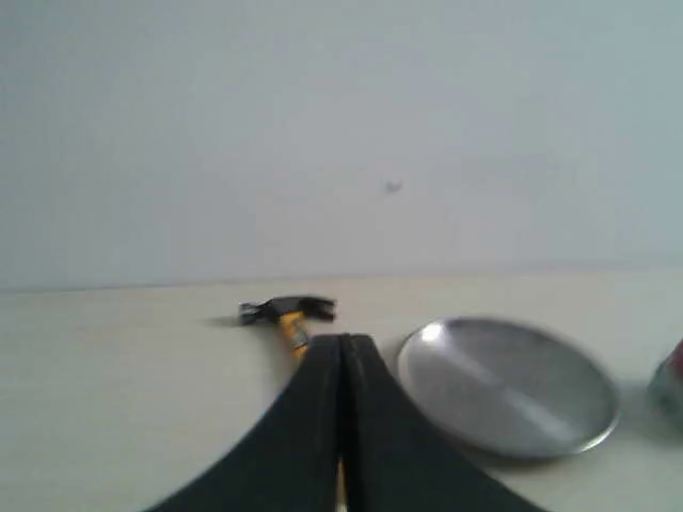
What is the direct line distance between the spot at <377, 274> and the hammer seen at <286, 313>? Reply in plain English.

185 millimeters or so.

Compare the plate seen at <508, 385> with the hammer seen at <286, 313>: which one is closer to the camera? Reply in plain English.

The nearer one is the plate.

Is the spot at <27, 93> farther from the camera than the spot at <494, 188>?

no

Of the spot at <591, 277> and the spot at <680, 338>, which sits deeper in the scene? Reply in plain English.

The spot at <591, 277> is further away.

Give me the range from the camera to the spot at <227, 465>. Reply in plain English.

About 68 millimeters from the camera.

